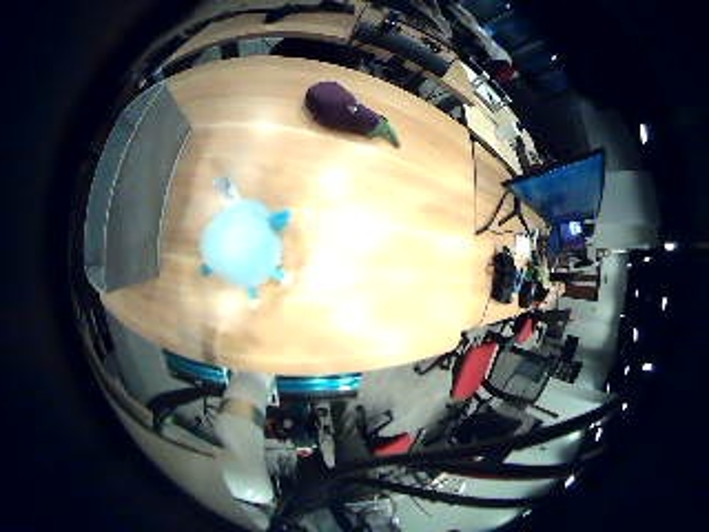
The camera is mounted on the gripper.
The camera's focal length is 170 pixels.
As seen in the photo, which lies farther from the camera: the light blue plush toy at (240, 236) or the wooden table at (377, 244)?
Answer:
The wooden table
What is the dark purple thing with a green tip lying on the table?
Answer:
It looks like a toy eggplant.
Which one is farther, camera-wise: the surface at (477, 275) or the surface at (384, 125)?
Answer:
The surface at (477, 275)
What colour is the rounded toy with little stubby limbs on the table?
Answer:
It is light blue.
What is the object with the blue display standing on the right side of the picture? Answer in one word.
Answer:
Monitor
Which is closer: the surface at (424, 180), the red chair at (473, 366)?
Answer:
The surface at (424, 180)
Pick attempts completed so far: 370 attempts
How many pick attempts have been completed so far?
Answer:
So far, 370 attempts have been completed.
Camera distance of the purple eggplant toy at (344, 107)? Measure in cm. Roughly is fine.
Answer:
24 cm
